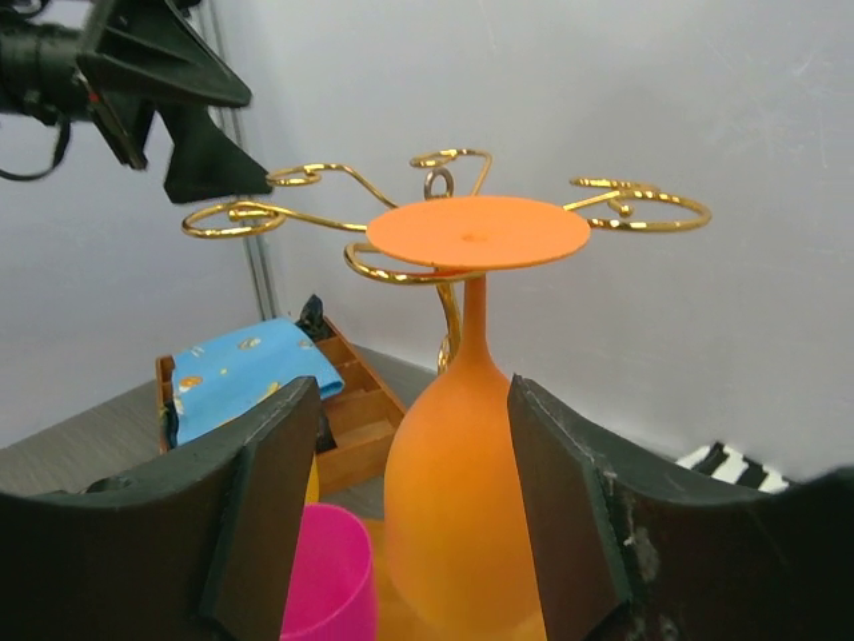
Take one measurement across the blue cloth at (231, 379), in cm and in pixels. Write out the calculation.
Real size ≈ 17.9 cm
Endpoints: (173, 399), (319, 351)
Apparent size = √((319 - 173)² + (399 - 351)²) = 154 px
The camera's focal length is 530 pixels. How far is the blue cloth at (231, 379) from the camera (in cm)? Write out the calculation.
Depth = focal length × real size / apparent size = 530 × 17.9 / 154 = 61.6 cm
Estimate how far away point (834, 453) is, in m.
0.491
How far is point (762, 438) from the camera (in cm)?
52.8
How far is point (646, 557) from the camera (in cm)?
6.1
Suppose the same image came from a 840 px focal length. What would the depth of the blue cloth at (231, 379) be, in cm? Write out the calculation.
Depth = focal length × real size / apparent size = 840 × 17.9 / 154 = 97.6 cm
